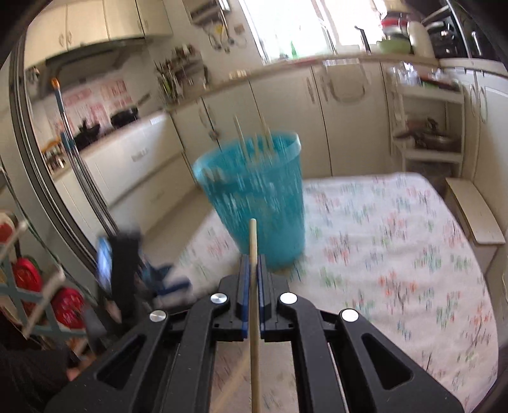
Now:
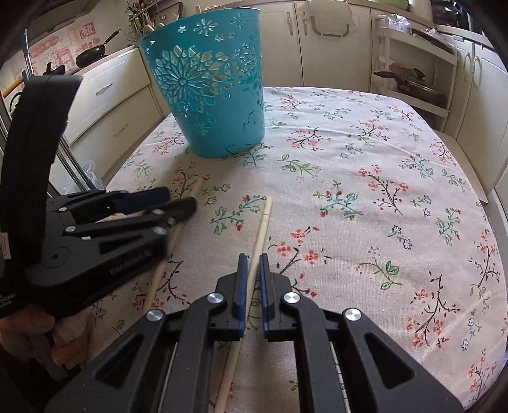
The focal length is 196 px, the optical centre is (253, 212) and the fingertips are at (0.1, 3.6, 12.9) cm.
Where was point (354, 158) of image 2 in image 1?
[376, 267]
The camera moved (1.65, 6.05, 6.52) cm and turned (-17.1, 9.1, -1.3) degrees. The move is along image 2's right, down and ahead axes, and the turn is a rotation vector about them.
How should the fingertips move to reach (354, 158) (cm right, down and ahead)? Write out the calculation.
In image 1: (376, 267)
Lens distortion: too large to triangulate
Depth by eye ~ 17.9 cm
Right of the camera ~ 10.5 cm
Down from the camera ~ -5.7 cm
Offset = (right, down, depth) - fingertips = (10.5, -5.7, 17.9) - (0.1, 3.6, 12.9) = (10.4, -9.3, 5.0) cm
Between the fingers? no
